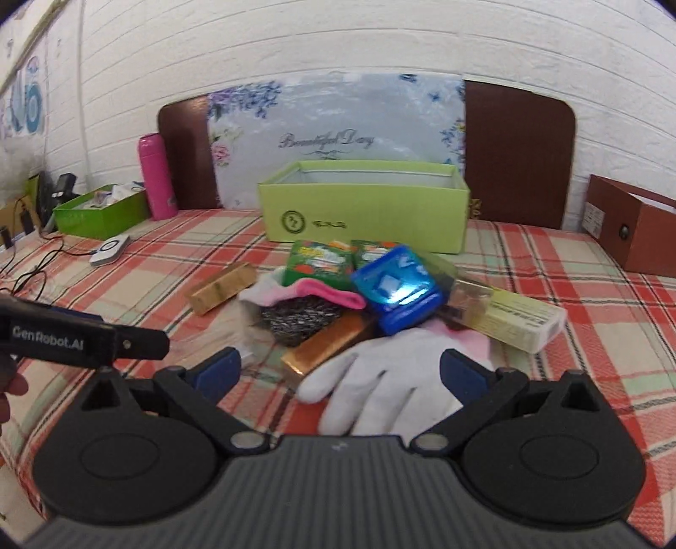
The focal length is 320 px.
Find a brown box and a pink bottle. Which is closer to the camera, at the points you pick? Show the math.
Brown box: pixel (222, 286), depth ≈ 32.4 cm
Pink bottle: pixel (160, 195), depth ≈ 60.1 cm
Compare the depths: 32.4 < 60.1
Closer: brown box
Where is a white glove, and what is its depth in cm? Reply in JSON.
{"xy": [391, 390], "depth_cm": 18.3}
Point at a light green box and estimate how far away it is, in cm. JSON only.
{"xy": [320, 201], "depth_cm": 40.4}
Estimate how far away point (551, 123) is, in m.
0.400
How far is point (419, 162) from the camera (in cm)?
49.2
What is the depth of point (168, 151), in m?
0.612
